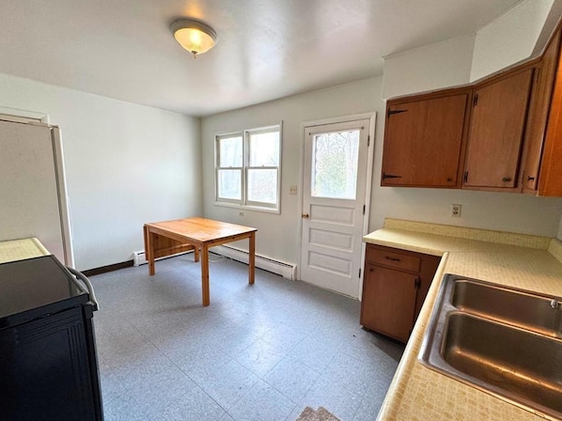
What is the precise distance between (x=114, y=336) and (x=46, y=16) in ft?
8.05

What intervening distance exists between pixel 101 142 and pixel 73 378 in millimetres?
3239

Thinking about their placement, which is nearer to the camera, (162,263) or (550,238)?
(550,238)

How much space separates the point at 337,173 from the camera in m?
2.91

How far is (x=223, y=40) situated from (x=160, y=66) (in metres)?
0.87

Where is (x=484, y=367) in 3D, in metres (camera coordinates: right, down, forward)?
(0.81, 0.63, 0.96)

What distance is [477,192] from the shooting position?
2.07 m

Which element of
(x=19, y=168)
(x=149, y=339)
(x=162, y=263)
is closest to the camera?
(x=19, y=168)

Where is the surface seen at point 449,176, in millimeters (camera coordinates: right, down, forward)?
(1357, -274, 1943)

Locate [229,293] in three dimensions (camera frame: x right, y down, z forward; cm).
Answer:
(-62, 101, 294)

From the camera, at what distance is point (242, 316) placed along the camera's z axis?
248cm

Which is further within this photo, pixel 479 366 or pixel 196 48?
pixel 196 48

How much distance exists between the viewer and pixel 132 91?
310 cm

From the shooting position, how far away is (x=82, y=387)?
104 cm

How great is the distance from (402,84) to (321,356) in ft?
7.79

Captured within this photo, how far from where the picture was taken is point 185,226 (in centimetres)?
329

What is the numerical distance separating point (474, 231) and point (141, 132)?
434cm

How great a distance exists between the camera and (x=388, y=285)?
6.64ft

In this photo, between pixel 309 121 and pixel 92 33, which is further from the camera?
pixel 309 121

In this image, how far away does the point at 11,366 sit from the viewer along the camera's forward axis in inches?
34.6

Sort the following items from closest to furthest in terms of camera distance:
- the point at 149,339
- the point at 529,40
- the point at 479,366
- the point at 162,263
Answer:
the point at 479,366 → the point at 529,40 → the point at 149,339 → the point at 162,263

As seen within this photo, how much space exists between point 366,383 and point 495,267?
1136mm

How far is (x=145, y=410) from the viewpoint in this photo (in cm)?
149
